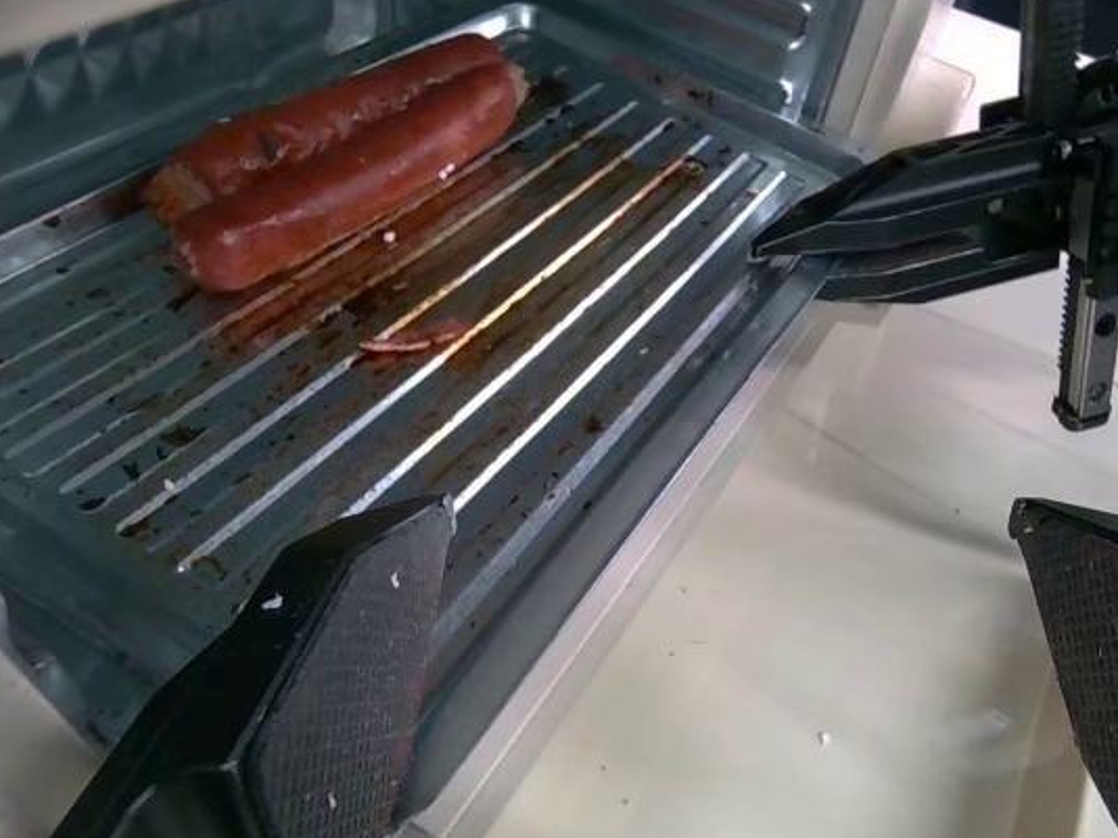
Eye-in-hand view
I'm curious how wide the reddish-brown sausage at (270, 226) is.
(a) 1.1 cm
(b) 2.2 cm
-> (b)
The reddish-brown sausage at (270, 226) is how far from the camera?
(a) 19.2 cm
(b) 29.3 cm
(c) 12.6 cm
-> (a)
